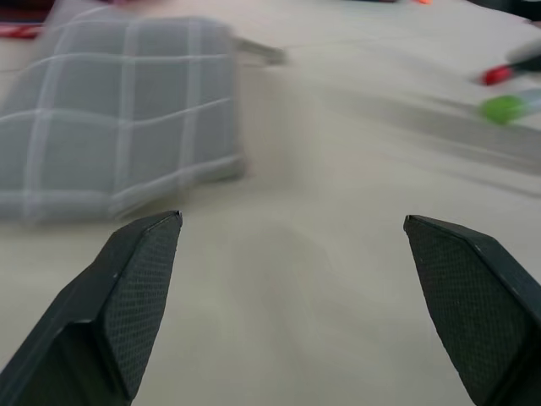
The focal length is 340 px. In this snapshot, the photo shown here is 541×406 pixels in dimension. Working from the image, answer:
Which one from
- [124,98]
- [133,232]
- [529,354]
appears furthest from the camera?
[124,98]

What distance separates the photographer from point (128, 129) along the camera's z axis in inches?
7.24

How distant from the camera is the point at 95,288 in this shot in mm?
60

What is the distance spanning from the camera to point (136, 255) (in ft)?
0.225

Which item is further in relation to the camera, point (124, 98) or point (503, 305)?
point (124, 98)

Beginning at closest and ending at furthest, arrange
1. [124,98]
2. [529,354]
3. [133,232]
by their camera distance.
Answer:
[529,354], [133,232], [124,98]

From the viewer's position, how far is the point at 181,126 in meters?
0.195

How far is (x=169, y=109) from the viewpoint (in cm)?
19.9

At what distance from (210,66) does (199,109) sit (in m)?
0.041

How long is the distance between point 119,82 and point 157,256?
0.156 m

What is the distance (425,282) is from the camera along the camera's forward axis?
0.089 m

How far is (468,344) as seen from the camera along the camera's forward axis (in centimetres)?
7.0

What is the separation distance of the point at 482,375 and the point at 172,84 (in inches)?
8.14

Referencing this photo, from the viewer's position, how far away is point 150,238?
0.251ft

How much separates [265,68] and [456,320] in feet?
1.065

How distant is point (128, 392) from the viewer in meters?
0.065

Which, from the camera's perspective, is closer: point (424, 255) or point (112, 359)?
point (112, 359)

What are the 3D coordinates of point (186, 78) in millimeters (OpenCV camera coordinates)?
(-51, -80, 214)

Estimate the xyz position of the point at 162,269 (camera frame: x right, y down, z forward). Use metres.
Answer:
(-0.026, 0.017, 0.084)

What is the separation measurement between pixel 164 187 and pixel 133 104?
0.189 ft

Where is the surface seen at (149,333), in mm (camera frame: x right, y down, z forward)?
(-26, 29, 74)

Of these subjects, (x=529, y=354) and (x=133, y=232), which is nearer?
(x=529, y=354)
